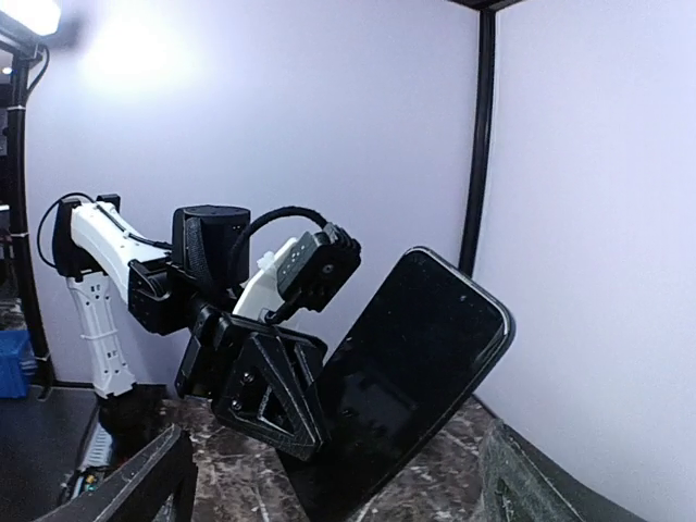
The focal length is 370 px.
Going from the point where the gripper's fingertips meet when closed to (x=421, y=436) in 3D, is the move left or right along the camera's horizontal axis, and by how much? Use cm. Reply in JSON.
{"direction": "right", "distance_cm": 3.4}

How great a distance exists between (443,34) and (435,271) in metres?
0.801

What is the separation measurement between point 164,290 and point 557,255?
2.157 ft

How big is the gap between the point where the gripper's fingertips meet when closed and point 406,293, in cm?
9.2

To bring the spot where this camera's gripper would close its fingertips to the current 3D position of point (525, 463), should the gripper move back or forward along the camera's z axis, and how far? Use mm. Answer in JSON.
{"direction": "back", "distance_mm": 24}

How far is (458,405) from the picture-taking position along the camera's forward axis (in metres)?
0.136

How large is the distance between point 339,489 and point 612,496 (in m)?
0.614

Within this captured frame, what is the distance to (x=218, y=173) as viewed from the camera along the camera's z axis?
682 millimetres

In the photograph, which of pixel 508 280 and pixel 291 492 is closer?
pixel 291 492

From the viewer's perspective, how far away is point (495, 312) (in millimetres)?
134

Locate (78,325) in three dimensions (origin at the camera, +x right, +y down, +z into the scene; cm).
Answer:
(-56.5, 13.9, 67.1)

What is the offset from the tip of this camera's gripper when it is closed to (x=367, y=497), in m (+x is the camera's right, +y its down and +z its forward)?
(0.013, 0.059, 0.058)

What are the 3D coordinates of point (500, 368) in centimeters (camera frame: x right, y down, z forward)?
(37.0, 24.1, 77.0)

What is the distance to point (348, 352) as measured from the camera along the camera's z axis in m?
0.189

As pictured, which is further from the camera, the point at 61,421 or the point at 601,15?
the point at 61,421

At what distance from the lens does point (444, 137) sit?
80.3cm

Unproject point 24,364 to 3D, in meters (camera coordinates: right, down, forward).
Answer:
(-0.704, 0.231, 0.610)

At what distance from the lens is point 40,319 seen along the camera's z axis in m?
0.630

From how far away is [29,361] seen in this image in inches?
24.60

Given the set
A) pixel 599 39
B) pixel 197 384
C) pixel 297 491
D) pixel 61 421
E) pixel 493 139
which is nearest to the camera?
pixel 297 491

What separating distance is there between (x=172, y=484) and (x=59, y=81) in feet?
2.590

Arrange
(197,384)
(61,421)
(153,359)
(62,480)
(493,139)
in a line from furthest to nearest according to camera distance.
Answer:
(493,139) → (153,359) → (61,421) → (62,480) → (197,384)

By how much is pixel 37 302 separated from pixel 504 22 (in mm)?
1235

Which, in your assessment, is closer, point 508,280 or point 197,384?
point 197,384

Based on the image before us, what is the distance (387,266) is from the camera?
850 millimetres

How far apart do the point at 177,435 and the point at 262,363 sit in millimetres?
126

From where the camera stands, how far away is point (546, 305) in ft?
2.140
